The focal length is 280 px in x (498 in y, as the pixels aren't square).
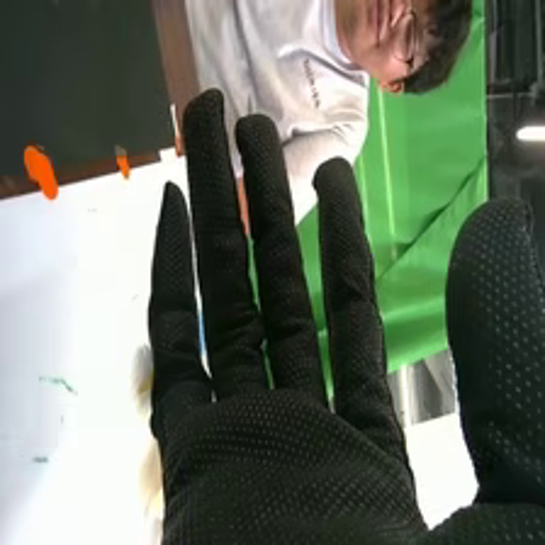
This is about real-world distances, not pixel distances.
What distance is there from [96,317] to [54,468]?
6.5 centimetres

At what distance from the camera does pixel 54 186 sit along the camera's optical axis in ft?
0.616

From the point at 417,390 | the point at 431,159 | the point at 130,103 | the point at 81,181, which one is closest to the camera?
the point at 81,181

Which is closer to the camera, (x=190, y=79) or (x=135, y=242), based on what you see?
(x=135, y=242)

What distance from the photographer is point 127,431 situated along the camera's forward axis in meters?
0.229

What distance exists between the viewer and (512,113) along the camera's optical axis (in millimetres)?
2323

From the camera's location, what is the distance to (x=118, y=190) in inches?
9.86

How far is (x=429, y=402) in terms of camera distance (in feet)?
12.733

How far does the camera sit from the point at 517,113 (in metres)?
2.280

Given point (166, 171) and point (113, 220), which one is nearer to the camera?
point (113, 220)

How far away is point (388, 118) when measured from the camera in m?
1.393

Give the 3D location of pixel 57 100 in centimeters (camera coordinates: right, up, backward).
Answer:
(-15.7, 6.9, -19.7)

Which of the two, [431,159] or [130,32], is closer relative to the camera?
[130,32]

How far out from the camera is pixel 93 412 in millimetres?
198

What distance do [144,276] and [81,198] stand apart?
0.264 ft

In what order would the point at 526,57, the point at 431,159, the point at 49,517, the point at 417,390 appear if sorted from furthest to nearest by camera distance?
the point at 417,390, the point at 526,57, the point at 431,159, the point at 49,517

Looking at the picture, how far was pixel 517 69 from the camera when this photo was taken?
222.7 centimetres

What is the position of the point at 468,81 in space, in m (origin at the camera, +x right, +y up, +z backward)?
(0.949, 0.523, -1.337)

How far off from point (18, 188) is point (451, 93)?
164.0cm

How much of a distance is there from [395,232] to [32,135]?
5.078ft

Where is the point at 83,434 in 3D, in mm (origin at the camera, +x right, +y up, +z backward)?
(-132, -63, -188)

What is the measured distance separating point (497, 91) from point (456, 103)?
1.542 meters

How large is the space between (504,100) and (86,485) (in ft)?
10.429
